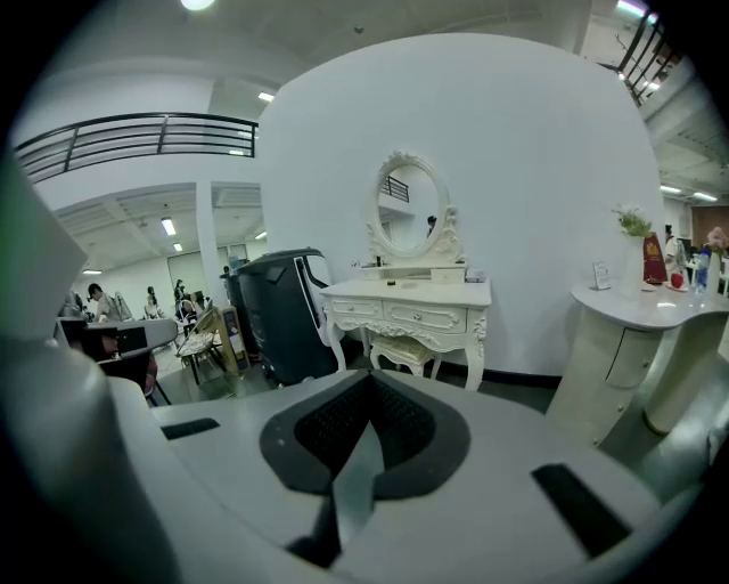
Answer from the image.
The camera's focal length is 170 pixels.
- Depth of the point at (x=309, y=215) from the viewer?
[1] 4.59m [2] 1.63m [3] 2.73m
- [2] 1.63m
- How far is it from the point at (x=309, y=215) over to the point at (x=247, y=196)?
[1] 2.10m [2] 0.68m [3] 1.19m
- [1] 2.10m
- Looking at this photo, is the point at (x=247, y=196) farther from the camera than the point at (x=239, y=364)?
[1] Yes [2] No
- [1] Yes
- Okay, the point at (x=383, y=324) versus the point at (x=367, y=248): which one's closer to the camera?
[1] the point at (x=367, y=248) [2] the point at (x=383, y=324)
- [2] the point at (x=383, y=324)
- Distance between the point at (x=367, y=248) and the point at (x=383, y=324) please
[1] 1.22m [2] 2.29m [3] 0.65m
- [3] 0.65m
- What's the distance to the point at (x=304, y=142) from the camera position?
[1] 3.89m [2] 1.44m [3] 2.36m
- [2] 1.44m
